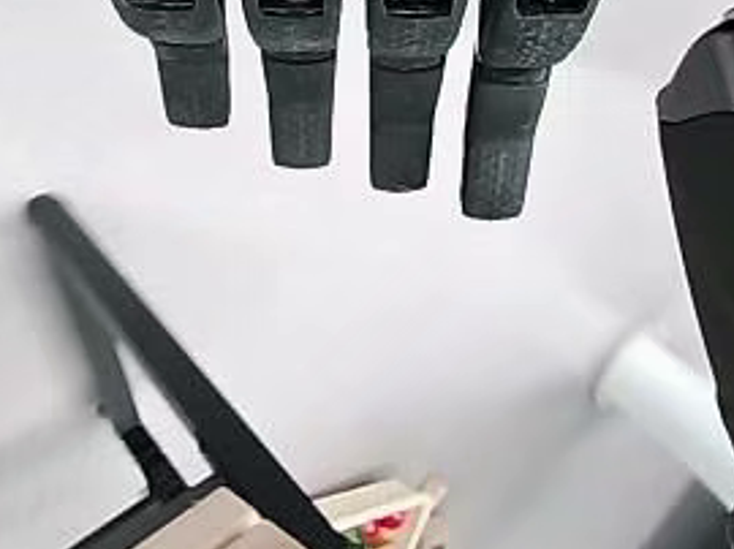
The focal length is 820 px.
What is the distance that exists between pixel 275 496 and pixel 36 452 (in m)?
0.422

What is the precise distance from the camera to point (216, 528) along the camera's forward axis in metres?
0.442

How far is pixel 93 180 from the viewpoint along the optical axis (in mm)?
658

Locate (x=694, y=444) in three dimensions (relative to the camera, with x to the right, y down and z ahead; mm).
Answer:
(667, 343, 1731)

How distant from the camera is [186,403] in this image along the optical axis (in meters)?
0.511

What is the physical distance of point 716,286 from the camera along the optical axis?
0.083 metres

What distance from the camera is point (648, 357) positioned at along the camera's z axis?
1.842m

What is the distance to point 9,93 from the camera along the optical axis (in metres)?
0.566

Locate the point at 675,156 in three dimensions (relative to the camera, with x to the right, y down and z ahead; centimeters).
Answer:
(3.0, -1.1, 8.0)

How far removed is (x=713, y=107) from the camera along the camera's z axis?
0.237 feet

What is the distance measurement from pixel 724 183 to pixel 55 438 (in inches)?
32.16

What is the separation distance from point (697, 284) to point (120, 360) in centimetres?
76.5

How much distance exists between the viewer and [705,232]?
81 millimetres

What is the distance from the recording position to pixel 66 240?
23.86 inches

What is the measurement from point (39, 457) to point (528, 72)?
30.49 inches

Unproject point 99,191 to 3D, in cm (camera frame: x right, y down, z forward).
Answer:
(-21.8, -6.8, 66.6)
